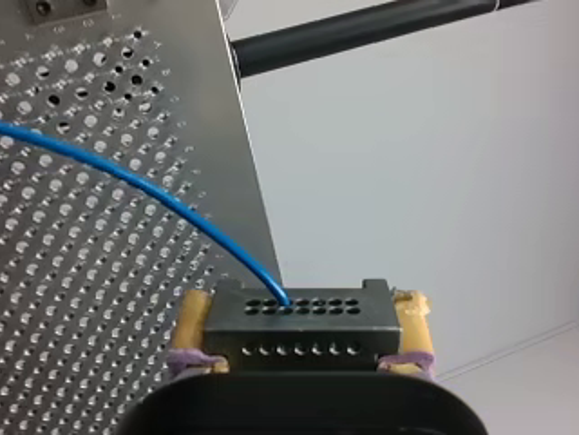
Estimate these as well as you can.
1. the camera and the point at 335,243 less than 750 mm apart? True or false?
False
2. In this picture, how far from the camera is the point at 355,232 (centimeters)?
~130.5 cm
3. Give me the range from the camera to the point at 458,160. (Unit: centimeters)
~131.5 cm
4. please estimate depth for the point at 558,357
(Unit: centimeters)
~151.7 cm
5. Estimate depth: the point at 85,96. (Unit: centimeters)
~40.3 cm
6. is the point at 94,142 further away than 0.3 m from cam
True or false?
True
